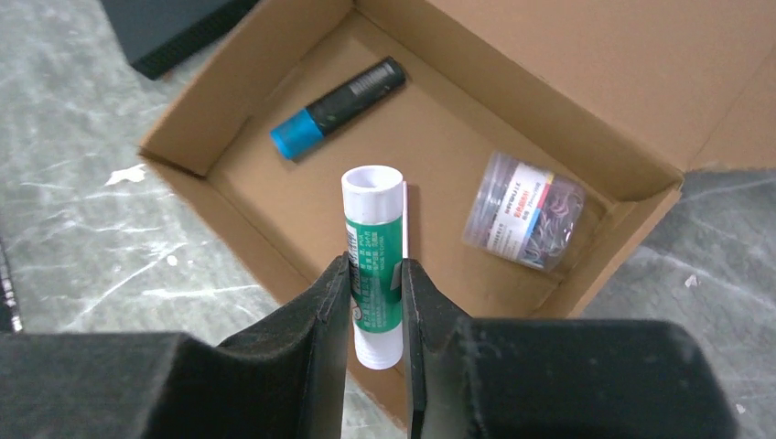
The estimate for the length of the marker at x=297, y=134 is 11 cm.
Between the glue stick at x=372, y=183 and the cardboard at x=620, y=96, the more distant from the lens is the cardboard.
